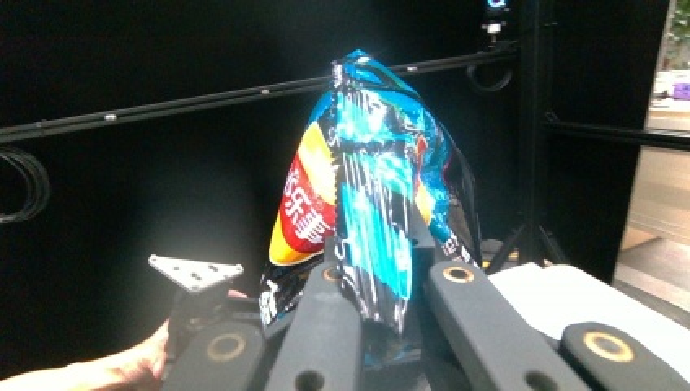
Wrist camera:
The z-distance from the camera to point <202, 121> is 116.7 cm.
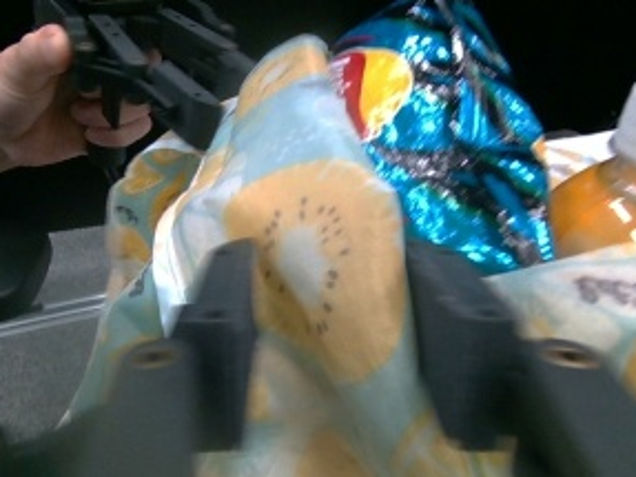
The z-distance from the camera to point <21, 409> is 105.0 cm.
